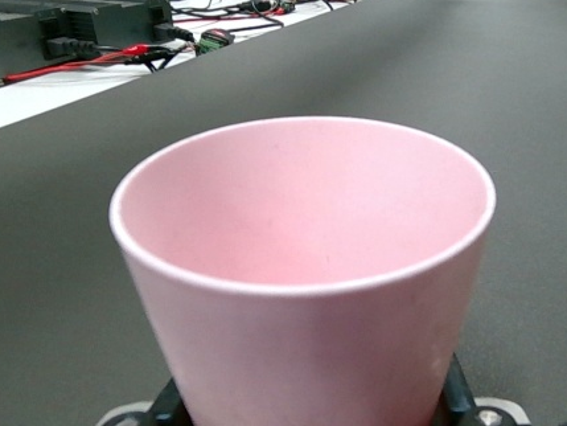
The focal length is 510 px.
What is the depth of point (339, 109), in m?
0.408
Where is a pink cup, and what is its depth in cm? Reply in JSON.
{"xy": [304, 252], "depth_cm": 14.9}
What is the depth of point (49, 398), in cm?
15.5
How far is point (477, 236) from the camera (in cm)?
9.1
